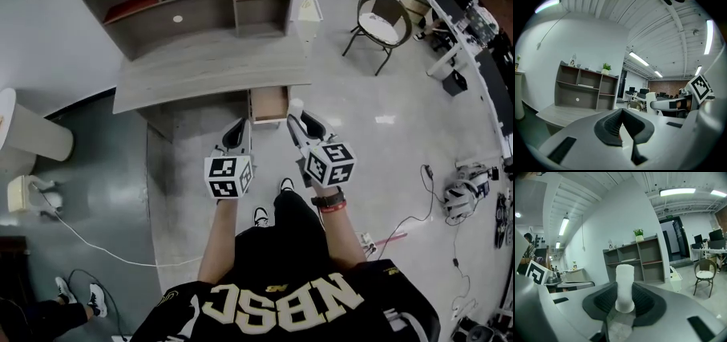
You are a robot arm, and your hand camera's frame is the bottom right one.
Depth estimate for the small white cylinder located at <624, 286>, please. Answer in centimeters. Approximately 10.0 cm.
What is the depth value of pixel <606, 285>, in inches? Depth: 3.5 in.
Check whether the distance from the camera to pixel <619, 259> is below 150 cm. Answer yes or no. yes
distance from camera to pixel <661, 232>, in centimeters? Close to 62.1 cm.
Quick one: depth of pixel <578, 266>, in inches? Somewhere near 77.0 in.
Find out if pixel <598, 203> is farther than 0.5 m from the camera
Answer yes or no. yes
